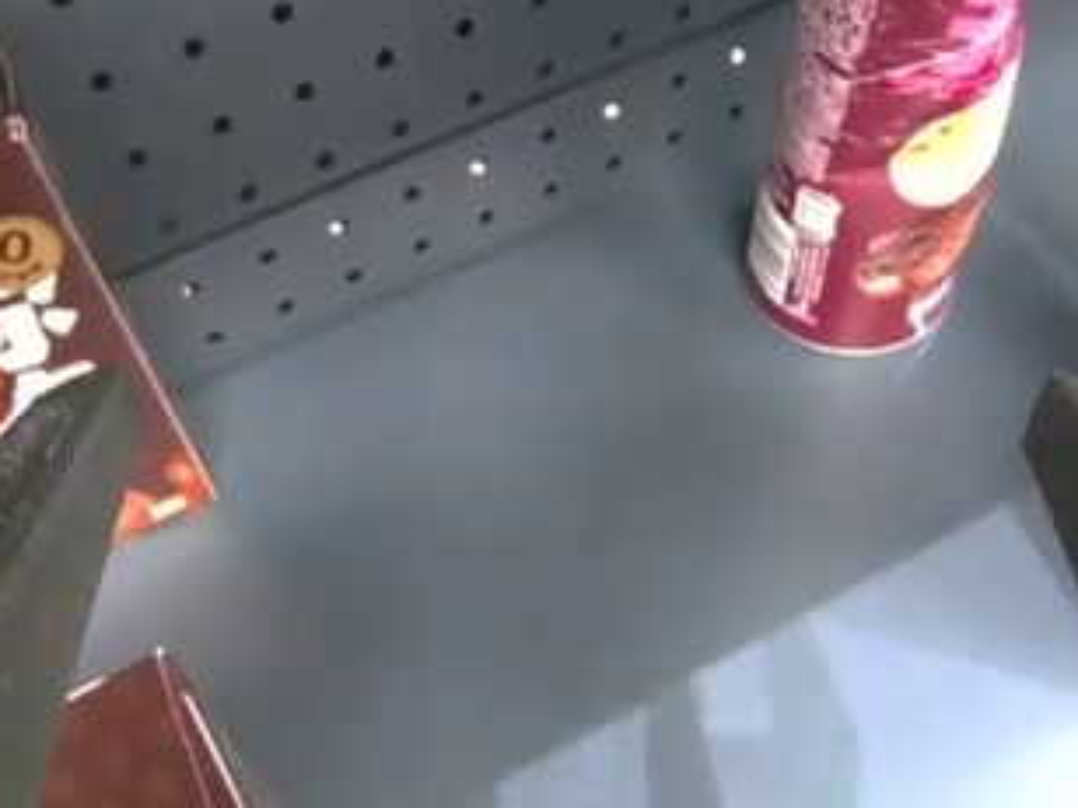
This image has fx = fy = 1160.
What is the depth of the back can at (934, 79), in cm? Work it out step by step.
Physical size: about 5.5 cm
Endpoints: (800, 32), (1008, 105)
Apparent size = sqrt((1008 - 800)^2 + (105 - 32)^2) = 220 px
Distance from the camera = focal length * physical size / apparent size = 1160 * 5.5 / 220 = 29.0 cm
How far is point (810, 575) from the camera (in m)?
0.322
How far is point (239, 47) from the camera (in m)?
0.297
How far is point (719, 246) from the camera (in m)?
0.390
